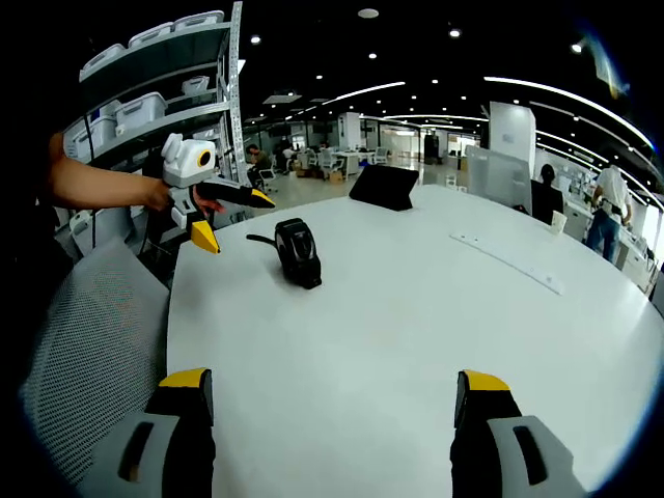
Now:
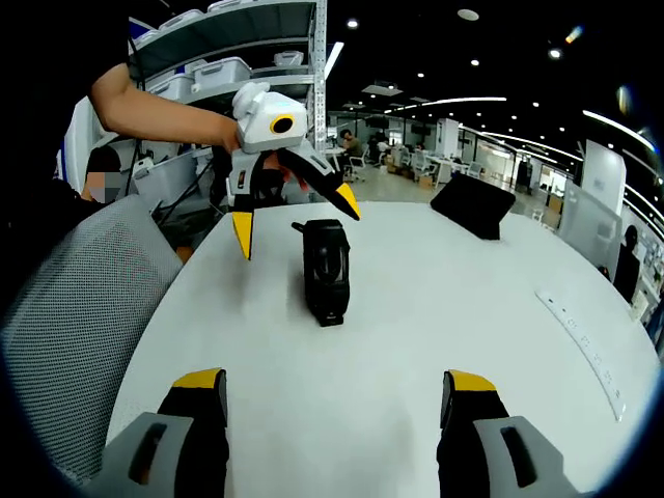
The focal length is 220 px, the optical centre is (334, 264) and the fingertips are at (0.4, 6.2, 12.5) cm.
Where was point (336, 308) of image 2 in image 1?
[314, 274]
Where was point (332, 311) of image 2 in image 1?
[312, 277]
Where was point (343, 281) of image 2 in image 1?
[314, 256]
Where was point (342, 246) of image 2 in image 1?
[308, 232]
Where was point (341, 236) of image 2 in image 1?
[305, 226]
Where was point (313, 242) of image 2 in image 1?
[288, 233]
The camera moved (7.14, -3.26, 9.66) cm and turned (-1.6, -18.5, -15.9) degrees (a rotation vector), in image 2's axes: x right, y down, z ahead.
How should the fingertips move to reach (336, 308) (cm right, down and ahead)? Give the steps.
Match in image 1: (314, 274)
Lens distortion: small
Without the rotation = (314, 274) rotated by (1.6, 18.5, 15.9) degrees = (384, 272)
Disparity in x = 384 − 336 = 48 px
Pixels from centre = 384 − 334 = 50 px
Depth = (focal length × move right − pixels from centre × move ahead) ÷ disparity = (220 × 7.14 − 50 × 9.66) ÷ 48 = (1570.8 − 483) ÷ 48 = 1087.8 ÷ 48 = 22.7 cm
Right of the camera = (x − centre x) × depth ÷ focal length = (336 − 334) × 22.7 ÷ 220 = 0.2 cm
Down from the camera = (y − centre y) × depth ÷ focal length = (308 − 264) × 22.7 ÷ 220 = 4.5 cm
From the fingertips = (right, down, depth) − fingertips = (0.2, 4.5, 22.7) − (0.4, 6.2, 12.5) = (-0.2, -1.7, 10.2) cm
If I closed now, would that point be between the fingertips? no
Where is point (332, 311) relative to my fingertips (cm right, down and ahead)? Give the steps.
Match in image 1: (312, 277)
Lens distortion: small
Without the rotation = (312, 277) rotated by (1.6, 18.5, 15.9) degrees = (381, 274)
Disparity in x = 381 − 332 = 49 px
Pixels from centre = 381 − 334 = 47 px
Depth = (focal length × move right − pixels from centre × move ahead) ÷ disparity = (220 × 7.14 − 47 × 9.66) ÷ 49 = (1570.8 − 454.02) ÷ 49 = 1116.78 ÷ 49 = 22.8 cm
Right of the camera = (x − centre x) × depth ÷ focal length = (332 − 334) × 22.8 ÷ 220 = -0.2 cm
Down from the camera = (y − centre y) × depth ÷ focal length = (311 − 264) × 22.8 ÷ 220 = 4.9 cm
From the fingertips = (right, down, depth) − fingertips = (-0.2, 4.9, 22.8) − (0.4, 6.2, 12.5) = (-0.6, -1.3, 10.3) cm
If I closed now, would that point be between the fingertips? no
